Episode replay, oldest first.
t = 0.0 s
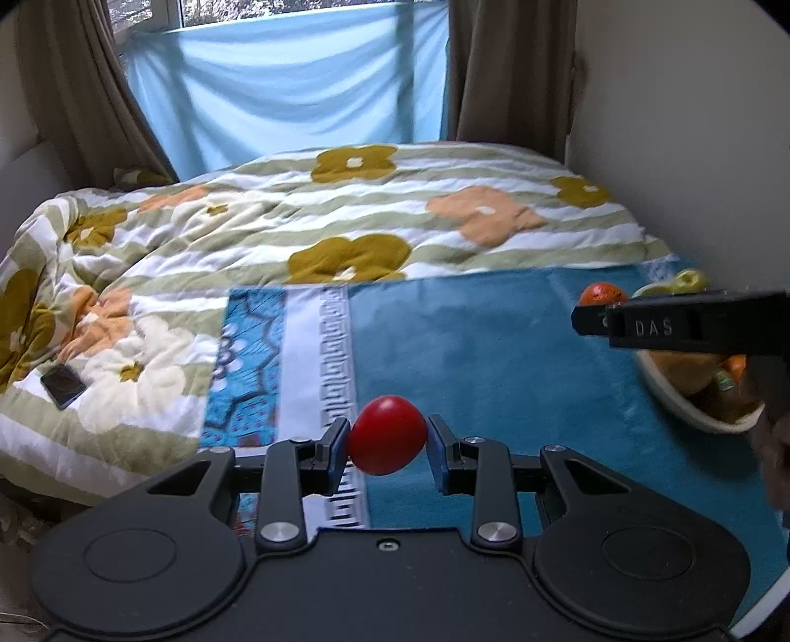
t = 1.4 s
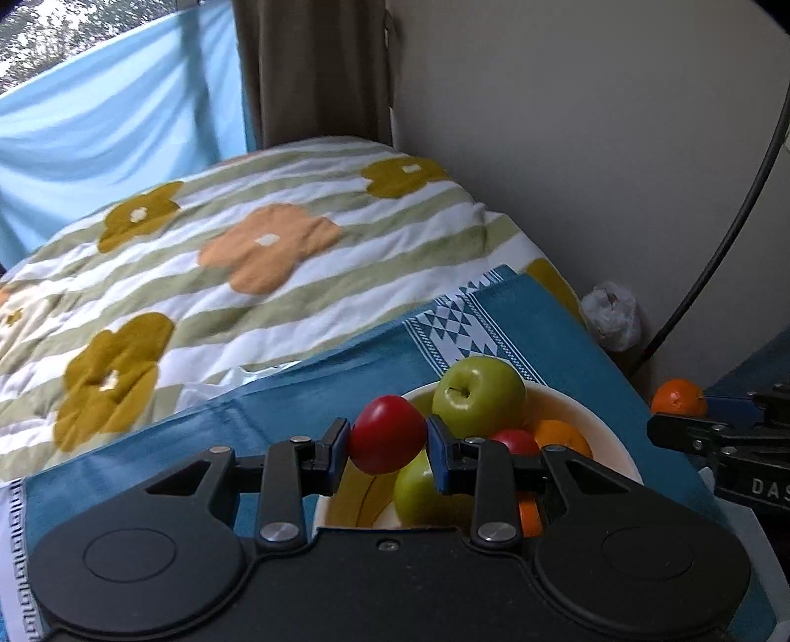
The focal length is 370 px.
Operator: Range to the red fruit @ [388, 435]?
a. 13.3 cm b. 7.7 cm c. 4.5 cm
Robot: a.
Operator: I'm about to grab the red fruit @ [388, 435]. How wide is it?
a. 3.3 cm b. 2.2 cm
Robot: a.
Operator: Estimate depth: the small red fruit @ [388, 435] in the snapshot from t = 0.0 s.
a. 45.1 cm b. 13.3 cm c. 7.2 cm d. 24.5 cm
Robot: b.
